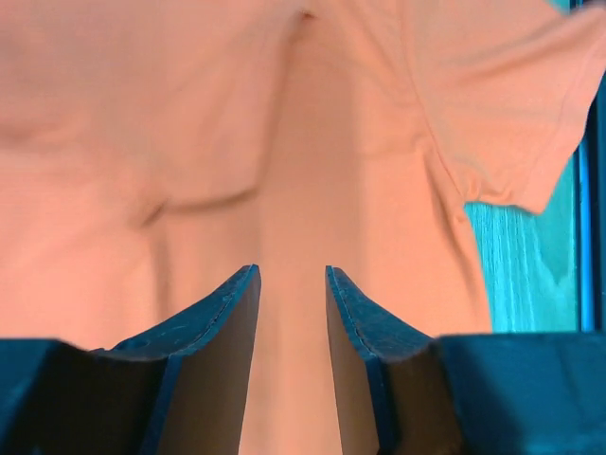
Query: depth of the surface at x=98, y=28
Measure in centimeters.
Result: approximately 23.7cm
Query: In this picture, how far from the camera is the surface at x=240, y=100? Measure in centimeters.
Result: approximately 24.5cm
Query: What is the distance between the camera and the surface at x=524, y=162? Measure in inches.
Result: approximately 10.4in
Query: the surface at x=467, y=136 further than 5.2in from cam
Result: yes
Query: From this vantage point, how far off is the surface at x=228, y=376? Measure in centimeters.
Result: approximately 9.6cm
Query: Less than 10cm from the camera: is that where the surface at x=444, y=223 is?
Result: no
